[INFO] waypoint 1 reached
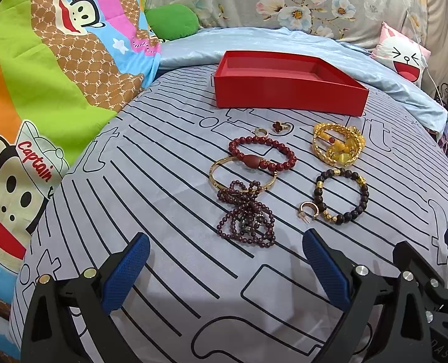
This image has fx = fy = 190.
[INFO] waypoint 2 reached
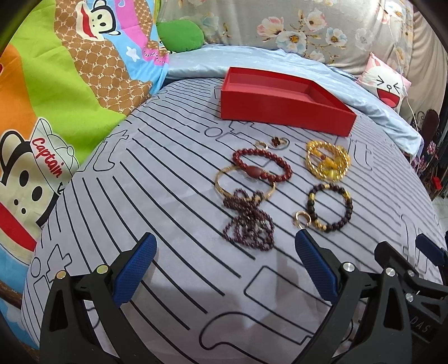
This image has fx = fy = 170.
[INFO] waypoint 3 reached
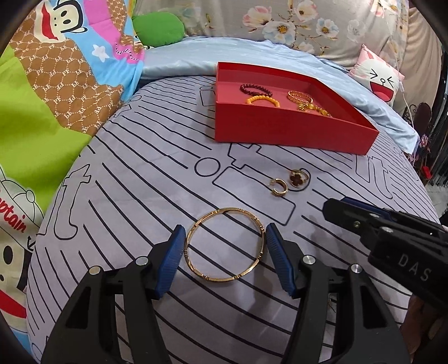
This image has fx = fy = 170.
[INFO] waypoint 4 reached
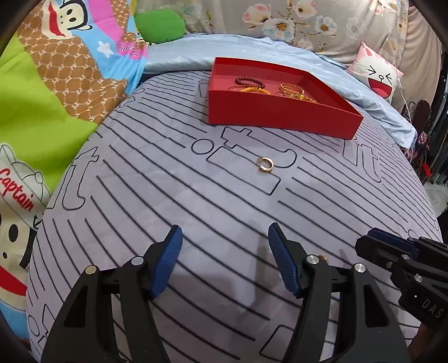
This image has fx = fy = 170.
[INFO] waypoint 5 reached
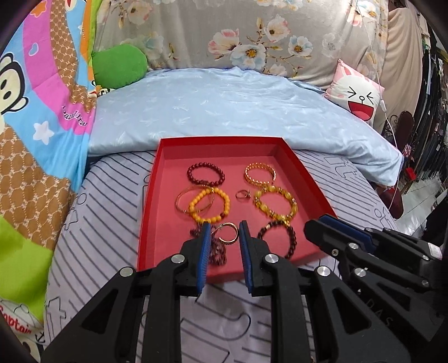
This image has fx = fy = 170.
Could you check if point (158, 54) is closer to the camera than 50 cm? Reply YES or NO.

NO

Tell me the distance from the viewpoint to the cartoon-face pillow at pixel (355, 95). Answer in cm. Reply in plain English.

The range from the camera to the cartoon-face pillow at pixel (355, 95) is 70.9 cm.

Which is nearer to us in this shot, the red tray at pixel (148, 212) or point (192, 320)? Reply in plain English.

Between the red tray at pixel (148, 212) and point (192, 320), the one closer to the camera is point (192, 320).

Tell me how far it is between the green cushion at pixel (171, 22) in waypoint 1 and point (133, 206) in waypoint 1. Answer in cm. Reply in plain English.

Taking depth into account, the green cushion at pixel (171, 22) in waypoint 1 and point (133, 206) in waypoint 1 are 107.3 cm apart.

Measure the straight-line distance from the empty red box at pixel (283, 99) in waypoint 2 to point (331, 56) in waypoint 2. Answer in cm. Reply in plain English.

The empty red box at pixel (283, 99) in waypoint 2 and point (331, 56) in waypoint 2 sit about 121.5 cm from each other.

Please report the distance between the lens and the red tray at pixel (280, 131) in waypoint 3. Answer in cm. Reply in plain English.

The z-distance from the camera to the red tray at pixel (280, 131) in waypoint 3 is 18.1 cm.

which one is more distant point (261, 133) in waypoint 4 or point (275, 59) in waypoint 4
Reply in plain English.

Of point (261, 133) in waypoint 4 and point (275, 59) in waypoint 4, the camera is farther from point (275, 59) in waypoint 4.

